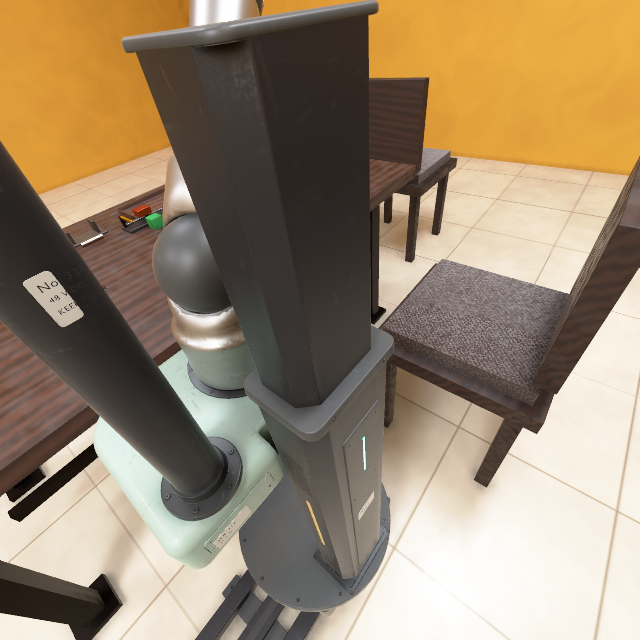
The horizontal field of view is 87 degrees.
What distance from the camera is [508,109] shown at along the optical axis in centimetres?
287.6

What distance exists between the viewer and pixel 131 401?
0.783ft

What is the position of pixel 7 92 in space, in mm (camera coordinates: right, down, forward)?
(-3204, -2332, 3429)

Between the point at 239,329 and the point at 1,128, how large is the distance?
16.056 ft

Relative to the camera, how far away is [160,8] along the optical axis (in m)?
4.17

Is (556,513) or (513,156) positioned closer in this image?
(556,513)

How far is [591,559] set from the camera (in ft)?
3.16

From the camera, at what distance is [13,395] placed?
26.01 inches

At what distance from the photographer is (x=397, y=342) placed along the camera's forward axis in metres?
0.98

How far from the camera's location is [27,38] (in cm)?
340.1

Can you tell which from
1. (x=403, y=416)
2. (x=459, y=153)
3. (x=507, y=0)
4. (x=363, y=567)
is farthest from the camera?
(x=459, y=153)

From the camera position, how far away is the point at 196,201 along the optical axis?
0.670 ft

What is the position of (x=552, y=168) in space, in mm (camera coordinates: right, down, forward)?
(2016, -1314, 2900)

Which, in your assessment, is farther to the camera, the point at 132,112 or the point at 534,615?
the point at 132,112

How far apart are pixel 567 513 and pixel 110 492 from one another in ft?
5.19

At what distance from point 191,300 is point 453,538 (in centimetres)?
111.7

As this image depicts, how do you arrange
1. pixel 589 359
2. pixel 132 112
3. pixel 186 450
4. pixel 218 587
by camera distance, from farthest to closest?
pixel 132 112, pixel 589 359, pixel 218 587, pixel 186 450

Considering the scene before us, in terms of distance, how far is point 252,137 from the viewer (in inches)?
6.20

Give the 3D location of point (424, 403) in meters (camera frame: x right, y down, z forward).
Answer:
(0.433, 0.346, 1.387)

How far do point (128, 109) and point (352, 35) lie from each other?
5447 millimetres

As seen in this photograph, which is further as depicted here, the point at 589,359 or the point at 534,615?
the point at 589,359

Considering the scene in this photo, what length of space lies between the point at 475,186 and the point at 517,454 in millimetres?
2350

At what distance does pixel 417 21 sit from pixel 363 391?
3786 millimetres
